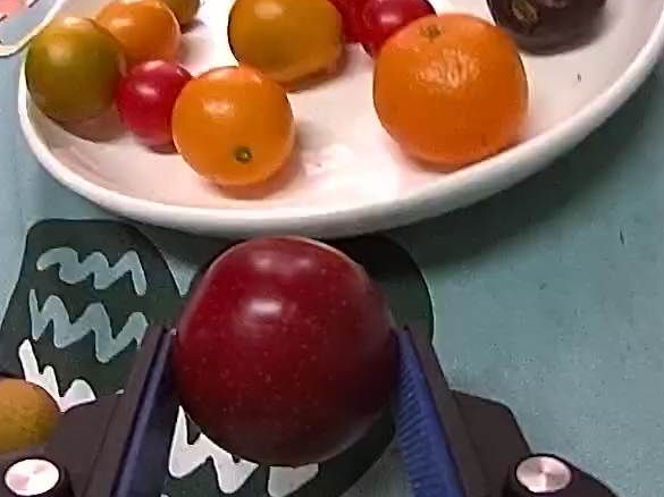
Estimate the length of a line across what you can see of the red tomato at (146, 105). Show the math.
Actual size ≈ 2.8 cm
Edge pixels: (137, 138), (161, 60)
Size in the image = √((161 - 137)² + (138 - 60)²) = 82 px
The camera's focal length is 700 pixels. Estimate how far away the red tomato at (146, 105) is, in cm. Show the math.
Depth = focal length × actual size / size in the image = 700 × 2.8 / 82 = 23.9 cm
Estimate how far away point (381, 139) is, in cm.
22.5
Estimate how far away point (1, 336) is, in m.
0.217
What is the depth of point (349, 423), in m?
0.107
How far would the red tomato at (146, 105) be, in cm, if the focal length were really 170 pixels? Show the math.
Depth = focal length × actual size / size in the image = 170 × 2.8 / 82 = 5.8 cm
